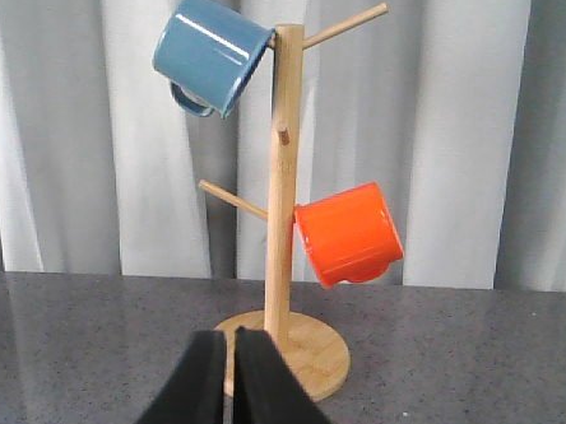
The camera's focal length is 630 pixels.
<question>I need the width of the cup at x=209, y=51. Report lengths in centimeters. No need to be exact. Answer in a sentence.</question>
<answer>I'd say 7 cm.</answer>
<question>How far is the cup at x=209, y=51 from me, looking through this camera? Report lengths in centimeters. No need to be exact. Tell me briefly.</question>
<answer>44 cm.</answer>
